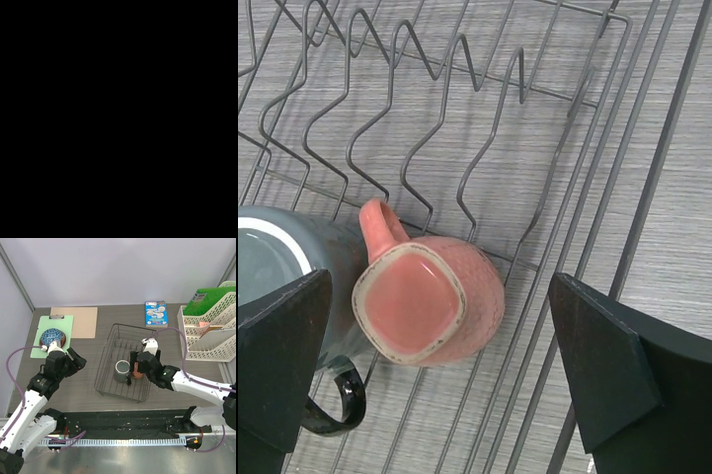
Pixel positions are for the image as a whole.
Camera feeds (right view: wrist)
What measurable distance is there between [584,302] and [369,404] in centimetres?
19.5

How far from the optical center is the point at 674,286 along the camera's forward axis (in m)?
0.248

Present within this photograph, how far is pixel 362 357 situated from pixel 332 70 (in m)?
0.214

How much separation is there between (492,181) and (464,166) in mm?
22

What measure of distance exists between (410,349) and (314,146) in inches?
7.81

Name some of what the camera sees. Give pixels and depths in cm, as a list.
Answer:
- salmon-pink cup (430, 306): 14.7 cm

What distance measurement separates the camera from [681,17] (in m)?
0.268

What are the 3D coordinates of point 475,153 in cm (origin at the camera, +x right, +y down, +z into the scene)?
(0.0, -5.8, 26.9)

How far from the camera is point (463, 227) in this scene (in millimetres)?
263

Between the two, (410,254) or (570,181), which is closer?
(410,254)

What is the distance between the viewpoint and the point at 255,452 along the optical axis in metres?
0.088

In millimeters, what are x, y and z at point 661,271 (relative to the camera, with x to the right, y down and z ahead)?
(116, 21, 249)

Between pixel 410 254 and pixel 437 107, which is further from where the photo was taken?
pixel 437 107

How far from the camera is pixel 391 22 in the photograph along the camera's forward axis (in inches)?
11.30

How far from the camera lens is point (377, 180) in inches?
10.73

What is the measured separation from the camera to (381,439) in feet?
0.822

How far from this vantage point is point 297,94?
0.941 feet

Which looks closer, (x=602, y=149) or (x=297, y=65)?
(x=602, y=149)
